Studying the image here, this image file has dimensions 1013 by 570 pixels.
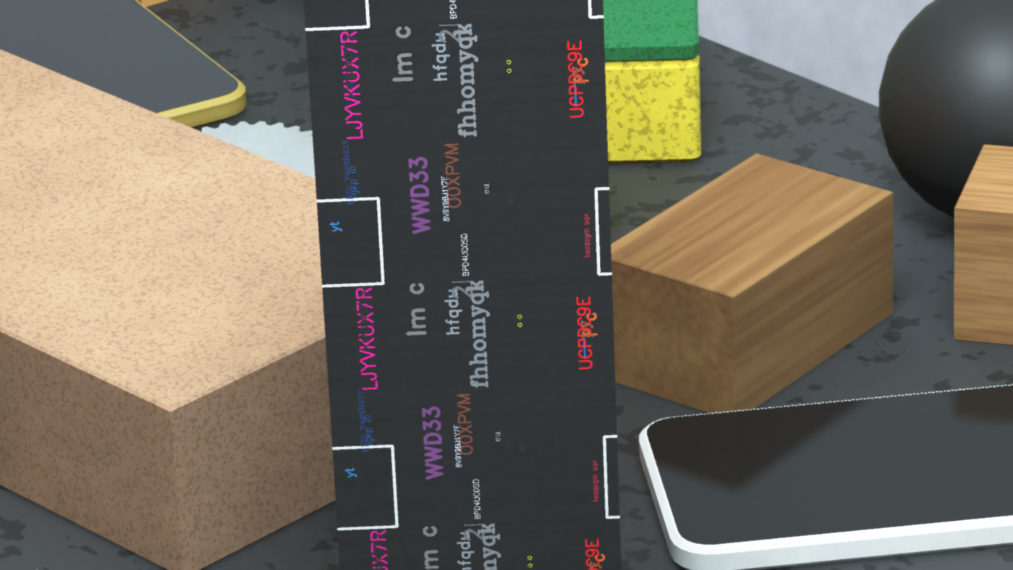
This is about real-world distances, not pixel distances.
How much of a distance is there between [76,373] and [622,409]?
156 mm

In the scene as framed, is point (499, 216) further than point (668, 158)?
No

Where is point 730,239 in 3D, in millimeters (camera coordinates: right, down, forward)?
(60, -12, 1238)

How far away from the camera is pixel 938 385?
1239 millimetres

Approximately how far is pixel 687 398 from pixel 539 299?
0.184 m

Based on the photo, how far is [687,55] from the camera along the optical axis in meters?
1.352

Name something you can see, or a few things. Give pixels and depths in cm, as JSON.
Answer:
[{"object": "block", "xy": [749, 284], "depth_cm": 121.4}]

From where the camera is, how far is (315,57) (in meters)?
1.027

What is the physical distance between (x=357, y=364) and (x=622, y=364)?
0.630ft

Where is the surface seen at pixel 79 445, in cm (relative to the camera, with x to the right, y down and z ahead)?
(-10.9, 4.1, 117.5)

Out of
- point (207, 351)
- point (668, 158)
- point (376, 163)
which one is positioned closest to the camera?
point (376, 163)

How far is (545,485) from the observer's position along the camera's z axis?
3.535ft

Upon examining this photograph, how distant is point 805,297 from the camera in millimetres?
1238

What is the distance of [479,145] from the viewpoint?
1038 millimetres

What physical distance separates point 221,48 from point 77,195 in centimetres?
21.4

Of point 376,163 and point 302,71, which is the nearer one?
point 376,163

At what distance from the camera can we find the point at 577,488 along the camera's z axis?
107.8 centimetres

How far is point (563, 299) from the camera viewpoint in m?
1.056
